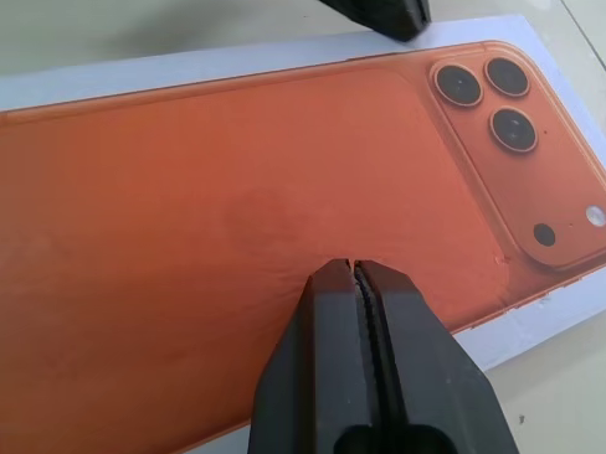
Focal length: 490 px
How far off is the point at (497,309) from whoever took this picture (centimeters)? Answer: 11.1 cm
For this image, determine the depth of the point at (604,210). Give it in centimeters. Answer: 13.2 cm
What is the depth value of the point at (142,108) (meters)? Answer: 0.110 m
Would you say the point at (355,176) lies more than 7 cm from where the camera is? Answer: yes
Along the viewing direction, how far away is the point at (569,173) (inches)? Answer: 5.3 in
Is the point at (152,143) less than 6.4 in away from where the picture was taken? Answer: yes
